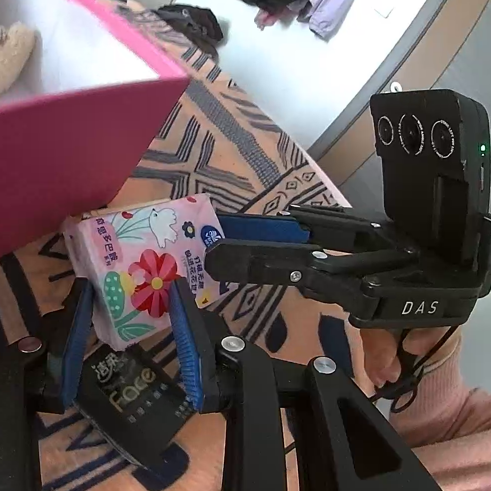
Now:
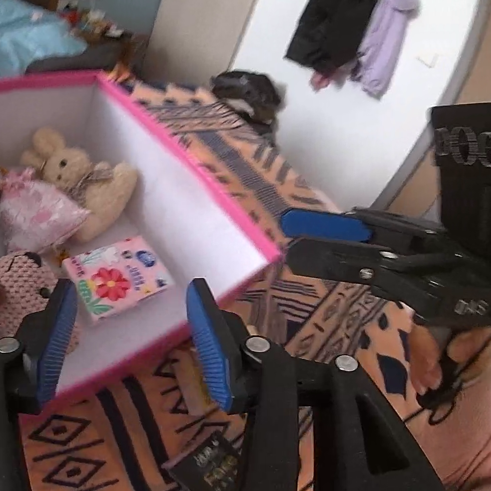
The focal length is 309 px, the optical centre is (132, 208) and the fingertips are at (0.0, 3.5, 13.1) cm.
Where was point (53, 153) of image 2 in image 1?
out of view
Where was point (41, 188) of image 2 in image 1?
out of view
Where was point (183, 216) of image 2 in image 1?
[79, 62]
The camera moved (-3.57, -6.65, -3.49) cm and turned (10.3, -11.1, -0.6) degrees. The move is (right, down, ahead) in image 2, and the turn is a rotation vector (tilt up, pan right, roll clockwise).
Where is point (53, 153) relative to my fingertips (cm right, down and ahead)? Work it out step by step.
Match in image 1: out of view, so can't triangulate
Estimated depth: about 27.5 cm
Right of the camera: about -7.2 cm
Down from the camera: about -5.0 cm
From the fingertips = (right, down, depth) - fingertips = (-7.2, -5.0, 27.5) - (0.0, 3.5, 13.1) = (-7.2, -8.5, 14.4) cm
Between the fingers? no
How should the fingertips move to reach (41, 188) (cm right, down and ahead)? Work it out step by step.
Match in image 1: out of view, so can't triangulate
Estimated depth: about 24.8 cm
Right of the camera: about -7.6 cm
Down from the camera: about -1.7 cm
From the fingertips = (right, down, depth) - fingertips = (-7.6, -1.7, 24.8) - (0.0, 3.5, 13.1) = (-7.6, -5.2, 11.7) cm
Between the fingers? no
